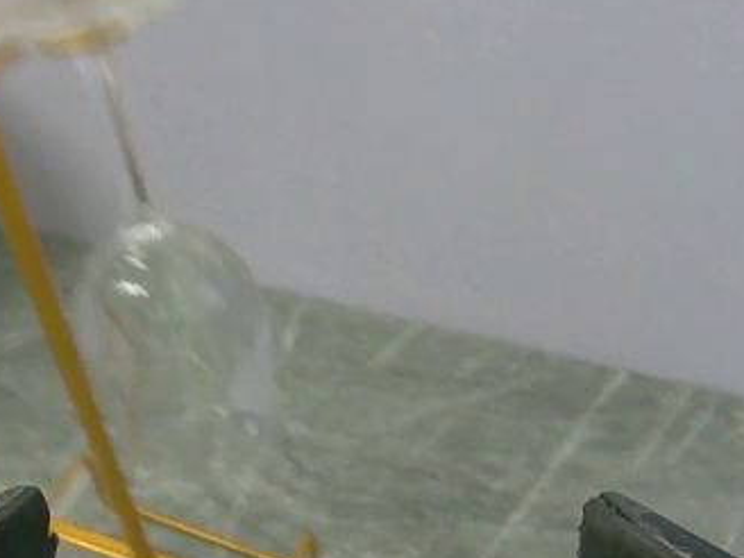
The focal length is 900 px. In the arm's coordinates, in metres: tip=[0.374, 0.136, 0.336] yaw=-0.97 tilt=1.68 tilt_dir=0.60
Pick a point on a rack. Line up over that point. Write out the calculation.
Rack: pixel (17, 225)
Where the gripper would land: below the picture
Offset right in the picture ≈ -0.121 m
Offset up in the picture ≈ 0.176 m
Picture right, in the arm's axes = (cos(yaw), sin(yaw)) = (cos(-0.97), sin(-0.97)) = (0.565, -0.825)
Picture up, in the arm's axes = (-sin(yaw), cos(yaw)) = (0.825, 0.565)
Move = offset right × picture right + offset up × picture up = -0.121 × (0.565, -0.825) + 0.176 × (0.825, 0.565) = (0.077, 0.199) m
Goal = tip + move = (0.374, 0.136) + (0.077, 0.199) = (0.451, 0.335) m
Distance to move = √(0.077² + 0.199²) = 0.213 m
Already lined up (within 0.02 m)? 0.213 ≥ 0.02, so no
